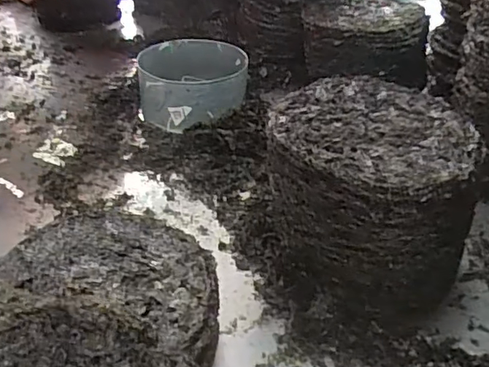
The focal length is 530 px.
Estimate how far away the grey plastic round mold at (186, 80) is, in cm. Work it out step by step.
Endpoints: (138, 81), (247, 81)
Actual size ≈ 18.4 cm
Size in the image = 247 - 138 = 109 px
Distance from the camera = focal length × actual size / size in the image = 530 × 18.4 / 109 = 89.5 cm
